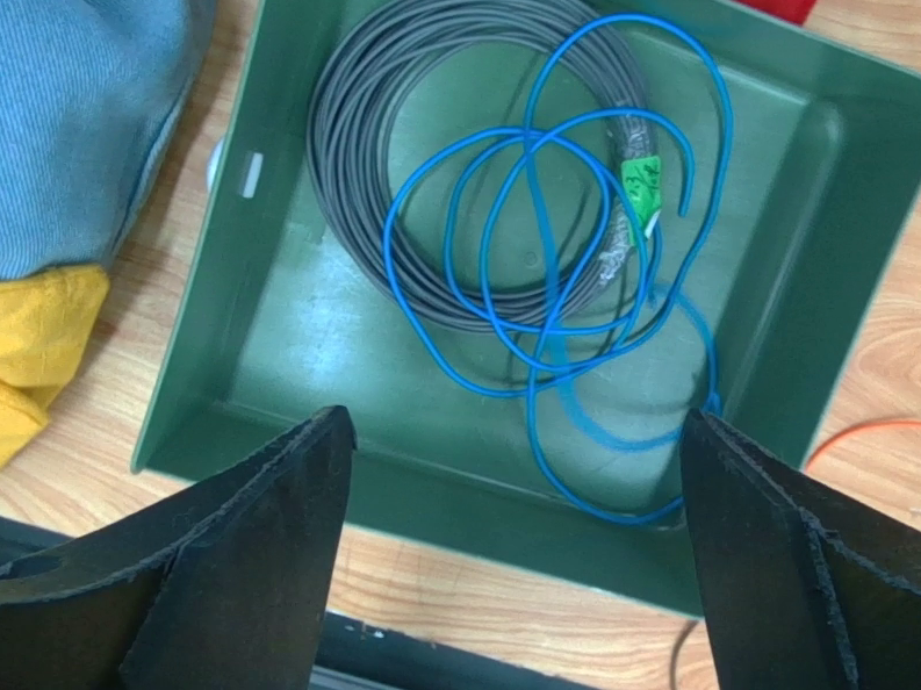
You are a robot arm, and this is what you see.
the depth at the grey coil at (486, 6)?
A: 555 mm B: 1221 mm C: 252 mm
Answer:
C
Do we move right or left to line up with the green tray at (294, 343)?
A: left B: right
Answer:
A
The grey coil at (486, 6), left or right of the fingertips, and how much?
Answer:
12 mm to the left
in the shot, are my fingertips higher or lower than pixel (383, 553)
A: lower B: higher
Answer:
B
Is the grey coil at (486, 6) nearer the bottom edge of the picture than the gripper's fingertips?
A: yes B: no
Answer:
B
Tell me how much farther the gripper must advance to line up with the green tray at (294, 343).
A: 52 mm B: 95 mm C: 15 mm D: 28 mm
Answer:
B
